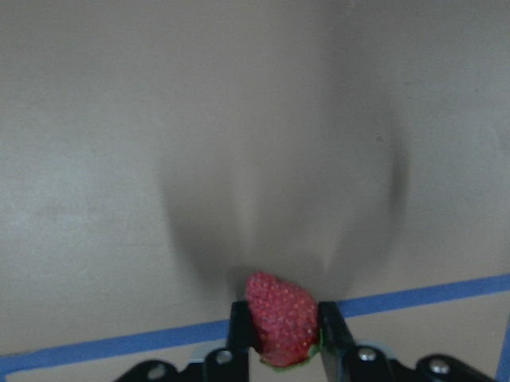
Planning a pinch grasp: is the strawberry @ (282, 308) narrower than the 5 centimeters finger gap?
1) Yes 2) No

1

